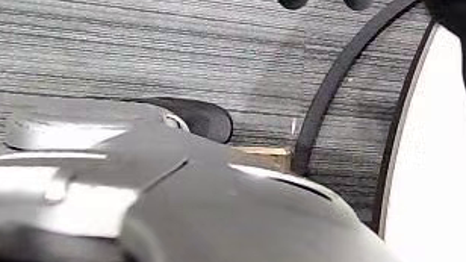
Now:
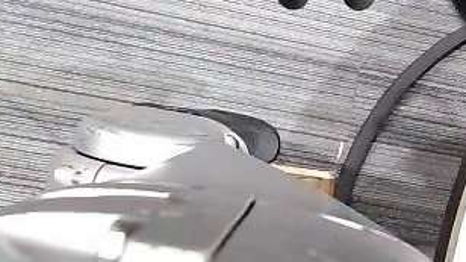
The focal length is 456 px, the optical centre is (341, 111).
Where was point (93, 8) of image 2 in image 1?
[21, 3]
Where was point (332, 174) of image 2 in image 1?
[287, 150]
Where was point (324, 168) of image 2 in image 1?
[279, 145]
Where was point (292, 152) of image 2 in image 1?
[245, 132]
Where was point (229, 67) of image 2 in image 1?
[172, 53]
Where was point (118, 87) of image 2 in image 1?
[58, 82]
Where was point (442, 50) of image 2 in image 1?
[383, 20]
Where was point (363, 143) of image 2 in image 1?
[315, 117]
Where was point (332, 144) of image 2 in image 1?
[284, 121]
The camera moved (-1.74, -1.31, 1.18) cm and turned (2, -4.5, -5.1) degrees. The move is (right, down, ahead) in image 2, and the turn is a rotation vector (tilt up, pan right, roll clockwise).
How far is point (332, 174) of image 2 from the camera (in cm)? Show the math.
Match in image 1: (287, 150)
Lens distortion: small
With the camera's turn undone = (287, 150) rotated by (-2, 4.5, 5.1) degrees = (319, 162)
Shift in x = 319 - 332 = -13 px
Pixels from centre = 319 - 341 = -22 px
Depth = (focal length * move right - pixels from centre * move ahead) / shift = (456 * (-1.74) - (-22) * 1.18) / (-13) = (-793.44 - (-25.96)) / (-13) = -767.48 / (-13) = 59.0 cm
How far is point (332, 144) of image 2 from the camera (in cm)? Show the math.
Match in image 1: (284, 121)
Lens distortion: small
With the camera's turn undone = (284, 121) rotated by (-2, 4.5, 5.1) degrees = (319, 133)
Shift in x = 319 - 332 = -13 px
Pixels from centre = 319 - 341 = -22 px
Depth = (focal length * move right - pixels from centre * move ahead) / shift = (456 * (-1.74) - (-22) * 1.18) / (-13) = (-793.44 - (-25.96)) / (-13) = -767.48 / (-13) = 59.0 cm
